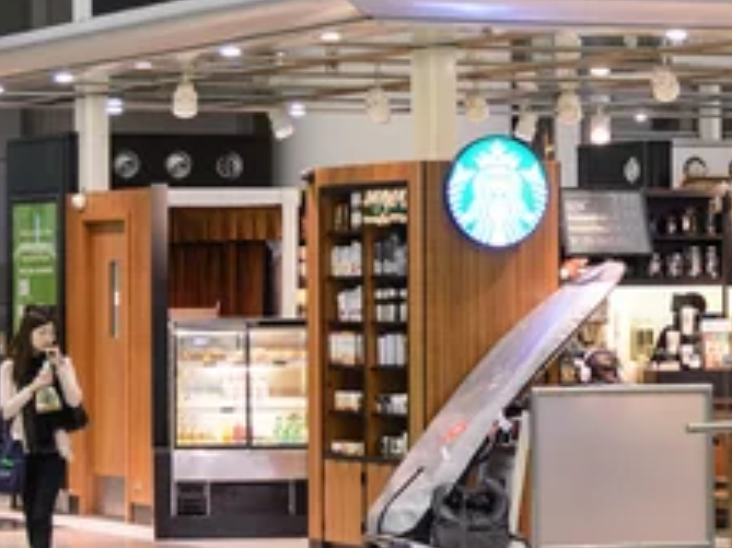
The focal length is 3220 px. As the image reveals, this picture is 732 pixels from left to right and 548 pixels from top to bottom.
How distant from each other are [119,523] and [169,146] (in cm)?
420

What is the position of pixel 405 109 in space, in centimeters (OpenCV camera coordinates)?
(29, -122, 2391)

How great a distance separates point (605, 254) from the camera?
18566 mm

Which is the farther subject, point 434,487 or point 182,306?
point 182,306

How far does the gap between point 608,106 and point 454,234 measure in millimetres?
7423

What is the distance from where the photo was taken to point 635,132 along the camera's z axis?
2931 centimetres

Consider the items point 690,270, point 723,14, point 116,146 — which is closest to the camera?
point 723,14

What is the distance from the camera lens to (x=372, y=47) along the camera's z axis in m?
17.3

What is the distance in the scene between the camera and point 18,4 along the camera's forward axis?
27.4 metres

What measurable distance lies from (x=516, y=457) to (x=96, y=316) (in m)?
5.70

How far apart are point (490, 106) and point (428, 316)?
27.4 ft

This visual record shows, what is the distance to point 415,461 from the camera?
1520 cm

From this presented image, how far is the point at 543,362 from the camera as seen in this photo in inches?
596

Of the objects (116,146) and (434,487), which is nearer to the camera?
(434,487)

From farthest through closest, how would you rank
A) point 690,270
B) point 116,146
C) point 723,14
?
point 116,146, point 690,270, point 723,14

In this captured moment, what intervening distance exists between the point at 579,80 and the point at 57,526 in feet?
13.9

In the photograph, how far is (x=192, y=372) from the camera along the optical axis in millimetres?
18928

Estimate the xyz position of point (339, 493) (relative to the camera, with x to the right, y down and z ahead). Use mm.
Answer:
(-132, 1119, 16440)

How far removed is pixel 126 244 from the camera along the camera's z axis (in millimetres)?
19776

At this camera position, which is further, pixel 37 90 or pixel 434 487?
pixel 37 90

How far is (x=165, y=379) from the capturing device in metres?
19.1

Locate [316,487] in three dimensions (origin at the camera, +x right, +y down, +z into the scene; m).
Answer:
(-0.25, 1.10, 16.70)

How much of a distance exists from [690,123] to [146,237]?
11.0m
